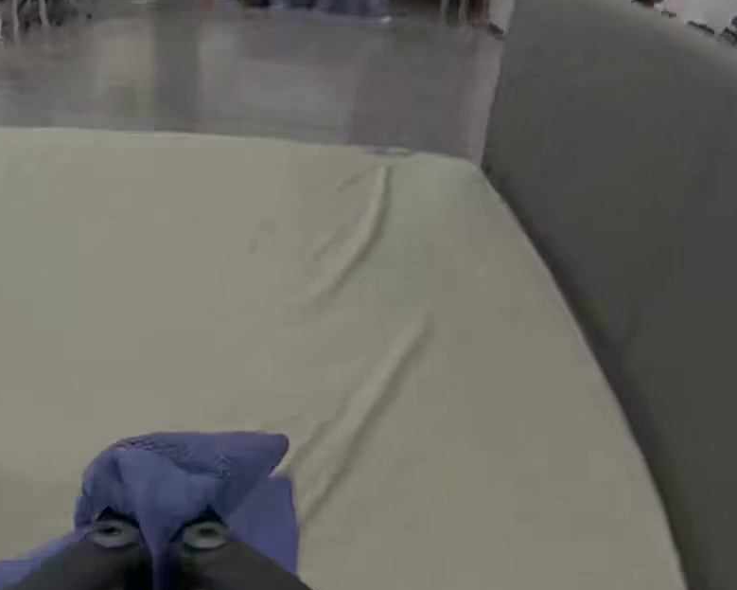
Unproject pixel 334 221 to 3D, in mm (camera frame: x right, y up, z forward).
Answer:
(-63, 140, 1034)

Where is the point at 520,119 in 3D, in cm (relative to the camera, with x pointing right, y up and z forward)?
(36.0, 37.1, 116.6)

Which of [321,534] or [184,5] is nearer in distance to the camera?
[321,534]

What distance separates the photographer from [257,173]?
1.14 m

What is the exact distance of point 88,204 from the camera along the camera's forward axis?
920 mm

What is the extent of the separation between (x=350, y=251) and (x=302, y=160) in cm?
36.8

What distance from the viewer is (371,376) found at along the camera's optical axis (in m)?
0.74

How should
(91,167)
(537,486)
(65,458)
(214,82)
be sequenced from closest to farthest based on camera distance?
(65,458) < (537,486) < (91,167) < (214,82)

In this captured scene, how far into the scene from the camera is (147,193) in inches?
39.03

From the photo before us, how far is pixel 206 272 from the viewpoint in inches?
32.90

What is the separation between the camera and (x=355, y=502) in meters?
0.59

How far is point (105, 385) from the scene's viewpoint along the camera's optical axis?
2.023 feet

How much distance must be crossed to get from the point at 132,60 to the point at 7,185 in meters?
3.03

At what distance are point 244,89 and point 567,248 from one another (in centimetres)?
275.8

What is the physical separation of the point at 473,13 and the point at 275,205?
6996mm

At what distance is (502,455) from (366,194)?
0.65m

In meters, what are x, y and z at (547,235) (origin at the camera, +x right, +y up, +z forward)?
(0.364, 0.111, 1.067)

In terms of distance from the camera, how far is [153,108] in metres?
2.73

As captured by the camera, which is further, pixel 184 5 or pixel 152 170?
pixel 184 5

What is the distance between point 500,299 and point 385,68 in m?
3.63

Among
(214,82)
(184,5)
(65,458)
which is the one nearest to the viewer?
(65,458)

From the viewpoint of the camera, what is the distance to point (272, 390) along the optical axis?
68.4 centimetres
